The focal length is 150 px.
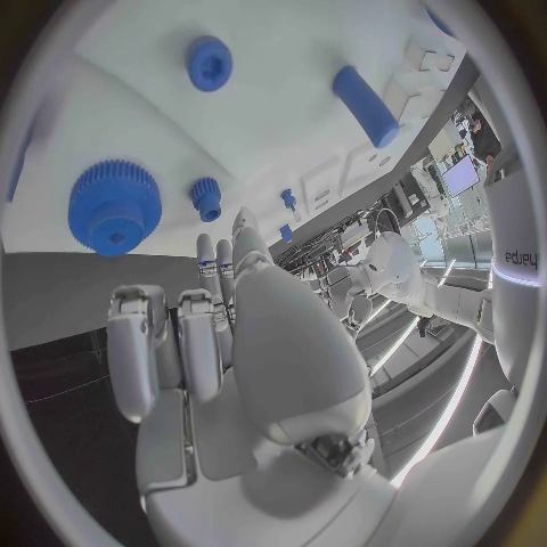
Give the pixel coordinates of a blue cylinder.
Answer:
(368, 104)

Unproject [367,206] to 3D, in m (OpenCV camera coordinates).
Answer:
(0.416, -0.223, 0.539)

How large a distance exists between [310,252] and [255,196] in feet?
1.785

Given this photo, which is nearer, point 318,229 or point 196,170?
point 196,170

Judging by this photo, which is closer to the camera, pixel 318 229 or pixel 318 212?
pixel 318 212

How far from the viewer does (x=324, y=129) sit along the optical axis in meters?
0.086

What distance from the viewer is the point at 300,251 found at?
24.61 inches

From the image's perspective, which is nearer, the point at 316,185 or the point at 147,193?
the point at 147,193

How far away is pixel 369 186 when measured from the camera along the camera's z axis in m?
0.306

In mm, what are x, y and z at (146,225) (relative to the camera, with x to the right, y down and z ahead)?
(-83, -26, 83)

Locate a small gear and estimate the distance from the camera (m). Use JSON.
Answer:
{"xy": [205, 195], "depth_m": 0.100}

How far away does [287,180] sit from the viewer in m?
0.153

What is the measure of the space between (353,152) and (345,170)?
0.100ft

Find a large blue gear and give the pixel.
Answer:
(113,204)

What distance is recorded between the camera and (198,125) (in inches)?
2.09

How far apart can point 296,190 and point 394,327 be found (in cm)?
495.7

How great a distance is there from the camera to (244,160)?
0.089 meters

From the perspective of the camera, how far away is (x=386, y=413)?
184.6cm

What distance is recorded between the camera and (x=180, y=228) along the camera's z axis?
13.3 cm

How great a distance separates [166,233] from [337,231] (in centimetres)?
64.7
